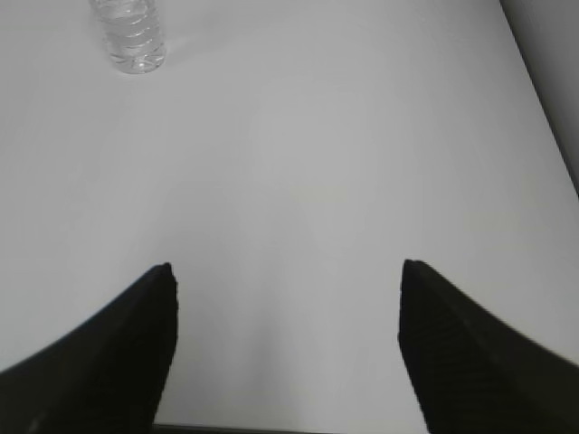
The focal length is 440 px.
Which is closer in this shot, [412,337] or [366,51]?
[412,337]

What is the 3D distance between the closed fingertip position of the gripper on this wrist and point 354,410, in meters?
0.221

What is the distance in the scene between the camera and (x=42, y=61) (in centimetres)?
46.9

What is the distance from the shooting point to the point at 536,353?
0.077 m

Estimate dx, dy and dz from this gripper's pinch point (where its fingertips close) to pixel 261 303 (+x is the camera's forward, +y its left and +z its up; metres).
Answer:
(0.218, 0.022, -0.053)

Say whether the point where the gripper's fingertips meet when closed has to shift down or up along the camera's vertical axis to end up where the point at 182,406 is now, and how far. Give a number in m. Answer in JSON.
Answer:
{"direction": "down", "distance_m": 0.111}

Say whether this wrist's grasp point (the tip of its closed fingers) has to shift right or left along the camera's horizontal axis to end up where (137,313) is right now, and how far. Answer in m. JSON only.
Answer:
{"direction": "left", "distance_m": 0.031}

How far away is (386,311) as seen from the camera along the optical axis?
0.343m

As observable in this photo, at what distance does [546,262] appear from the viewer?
0.378 metres

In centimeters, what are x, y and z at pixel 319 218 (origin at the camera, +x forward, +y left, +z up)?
(38.4, -2.4, -1.5)

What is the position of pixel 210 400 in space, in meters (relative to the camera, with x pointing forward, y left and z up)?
(0.300, 0.054, -0.134)

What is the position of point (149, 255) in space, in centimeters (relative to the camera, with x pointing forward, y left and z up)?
(35.4, 11.3, -4.4)

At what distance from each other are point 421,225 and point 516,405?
0.333 meters

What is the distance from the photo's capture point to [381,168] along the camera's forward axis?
42.1cm

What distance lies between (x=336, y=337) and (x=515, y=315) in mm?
143

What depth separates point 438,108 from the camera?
1.548 feet

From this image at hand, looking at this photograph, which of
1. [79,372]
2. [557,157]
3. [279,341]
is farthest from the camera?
[557,157]

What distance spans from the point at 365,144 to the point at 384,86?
0.294 feet

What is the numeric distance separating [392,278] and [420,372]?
0.257m

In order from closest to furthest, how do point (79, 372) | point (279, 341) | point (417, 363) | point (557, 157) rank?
point (79, 372) < point (417, 363) < point (279, 341) < point (557, 157)

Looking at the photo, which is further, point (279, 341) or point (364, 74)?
point (364, 74)

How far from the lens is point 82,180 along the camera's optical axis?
1.277ft

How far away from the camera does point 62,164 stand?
15.65 inches

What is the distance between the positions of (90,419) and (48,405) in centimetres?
1.1

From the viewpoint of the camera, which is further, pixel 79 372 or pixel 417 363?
pixel 417 363

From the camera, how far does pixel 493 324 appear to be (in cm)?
8.7

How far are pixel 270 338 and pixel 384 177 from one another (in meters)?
0.184
